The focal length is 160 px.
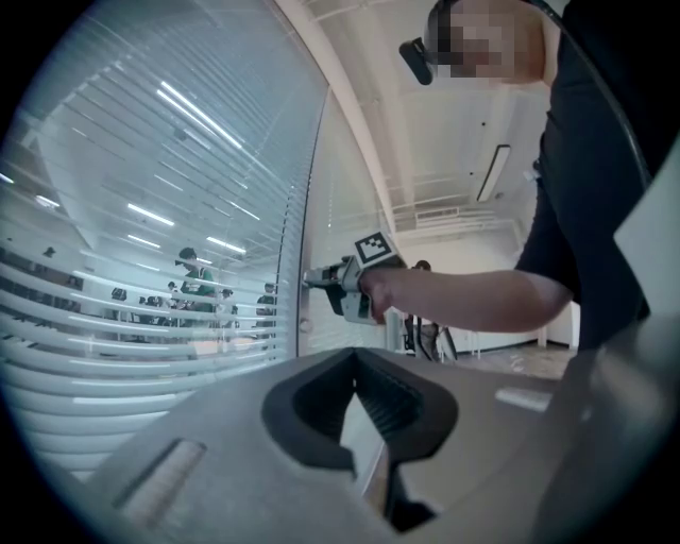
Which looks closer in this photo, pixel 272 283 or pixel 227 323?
pixel 227 323

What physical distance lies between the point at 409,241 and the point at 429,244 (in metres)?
0.486

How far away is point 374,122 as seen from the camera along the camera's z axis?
5.690 ft

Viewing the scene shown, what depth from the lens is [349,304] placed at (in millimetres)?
261

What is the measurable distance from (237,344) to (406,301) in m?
0.279

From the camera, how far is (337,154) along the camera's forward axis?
0.694 metres

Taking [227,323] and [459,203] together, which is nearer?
[227,323]

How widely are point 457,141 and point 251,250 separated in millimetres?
3102

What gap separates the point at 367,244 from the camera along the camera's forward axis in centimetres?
27.4

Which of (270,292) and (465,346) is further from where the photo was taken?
(465,346)

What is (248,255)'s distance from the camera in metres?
0.265

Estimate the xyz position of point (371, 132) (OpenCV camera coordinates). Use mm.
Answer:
(429, -1981, 1882)

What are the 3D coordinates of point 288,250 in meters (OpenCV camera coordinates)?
(-0.122, -0.044, 0.357)

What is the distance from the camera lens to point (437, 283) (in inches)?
8.14

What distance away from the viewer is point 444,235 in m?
3.222

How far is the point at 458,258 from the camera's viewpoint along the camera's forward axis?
10.027 feet

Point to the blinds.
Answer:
(139,266)

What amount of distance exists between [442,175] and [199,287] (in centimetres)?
349.8
